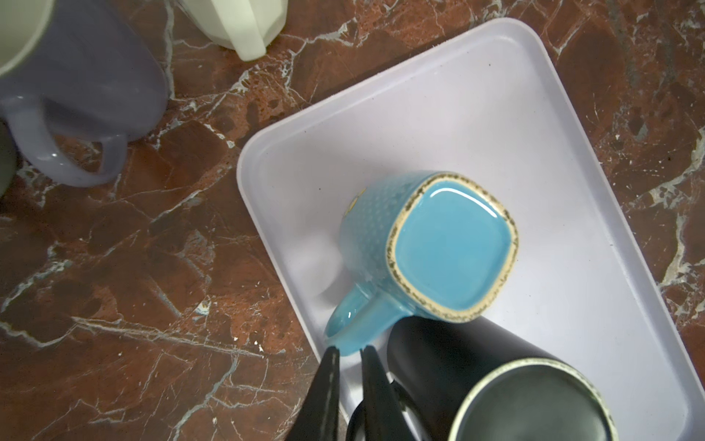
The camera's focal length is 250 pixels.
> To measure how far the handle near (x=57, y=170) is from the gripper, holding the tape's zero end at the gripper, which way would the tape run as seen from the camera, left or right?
left
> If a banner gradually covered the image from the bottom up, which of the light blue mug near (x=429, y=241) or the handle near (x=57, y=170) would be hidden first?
the light blue mug
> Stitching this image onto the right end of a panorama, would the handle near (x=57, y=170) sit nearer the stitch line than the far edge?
yes
